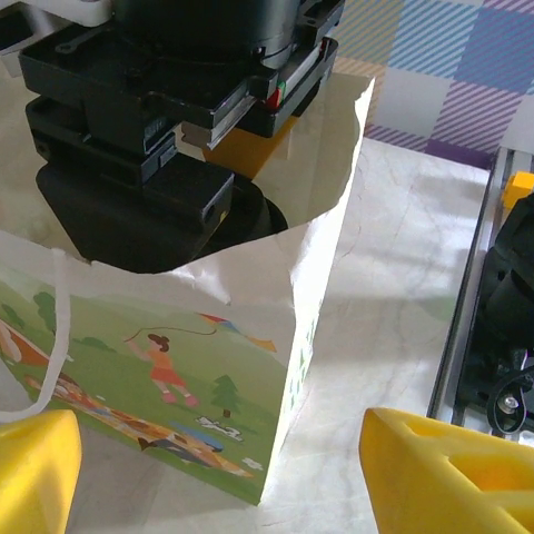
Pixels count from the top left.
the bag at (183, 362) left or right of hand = Left.
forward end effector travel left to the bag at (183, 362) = 7.0 centimetres.
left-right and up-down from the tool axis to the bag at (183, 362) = Left 1.3 centimetres, down 3.6 centimetres.
